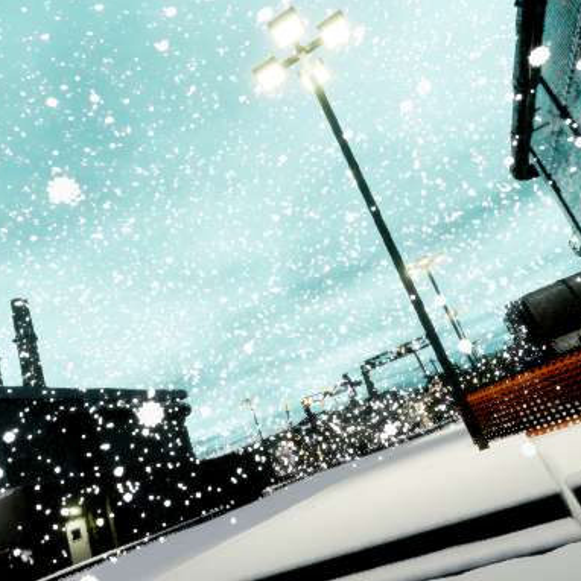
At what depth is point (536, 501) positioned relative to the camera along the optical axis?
361 cm

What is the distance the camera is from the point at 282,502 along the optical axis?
20317 mm

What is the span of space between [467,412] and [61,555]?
27731 millimetres

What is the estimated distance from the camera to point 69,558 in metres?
27.3

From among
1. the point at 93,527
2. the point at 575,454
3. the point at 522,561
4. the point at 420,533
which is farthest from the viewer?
the point at 93,527

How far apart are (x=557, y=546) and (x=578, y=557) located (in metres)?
0.31

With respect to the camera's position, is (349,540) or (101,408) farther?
(101,408)

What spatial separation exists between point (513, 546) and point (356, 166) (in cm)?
876

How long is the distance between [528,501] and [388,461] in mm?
14020

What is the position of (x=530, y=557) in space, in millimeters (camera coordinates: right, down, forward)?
(1583, 1783, 3203)

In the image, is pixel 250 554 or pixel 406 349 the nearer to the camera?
pixel 250 554

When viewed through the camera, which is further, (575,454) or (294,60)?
(294,60)

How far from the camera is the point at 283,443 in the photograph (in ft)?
45.7

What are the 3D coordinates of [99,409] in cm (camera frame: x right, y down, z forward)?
(-1308, 822, 3236)

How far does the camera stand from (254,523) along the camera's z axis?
1423cm

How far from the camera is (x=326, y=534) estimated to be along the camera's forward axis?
5296mm

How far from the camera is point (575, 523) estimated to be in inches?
132

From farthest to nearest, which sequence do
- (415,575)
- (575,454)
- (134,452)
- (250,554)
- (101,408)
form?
(134,452), (101,408), (575,454), (250,554), (415,575)

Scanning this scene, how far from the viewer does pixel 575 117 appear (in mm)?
24128

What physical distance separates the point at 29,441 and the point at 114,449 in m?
6.89

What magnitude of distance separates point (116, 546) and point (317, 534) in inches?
1200

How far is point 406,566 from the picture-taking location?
3624 millimetres

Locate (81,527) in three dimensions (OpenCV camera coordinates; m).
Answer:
(-13.02, 14.73, 29.05)
